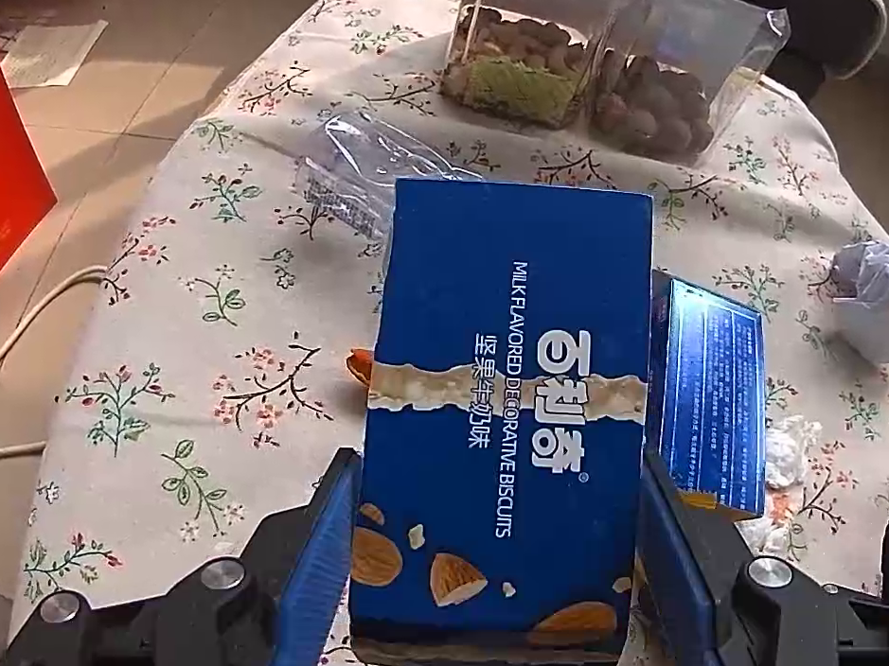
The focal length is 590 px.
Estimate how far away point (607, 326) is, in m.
0.11
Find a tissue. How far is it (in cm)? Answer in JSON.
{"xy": [884, 312], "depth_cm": 30.2}
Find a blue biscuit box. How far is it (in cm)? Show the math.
Location: (506, 402)
Edges: (367, 416), (642, 439)
Apparent size = √((642 − 367)² + (439 − 416)²) = 276 px
Real size ≈ 5.2 cm
Depth = focal length × real size ÷ apparent size = 590 × 5.2 ÷ 276 = 11.1 cm
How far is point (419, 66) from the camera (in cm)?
36.9
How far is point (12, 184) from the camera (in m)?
0.46
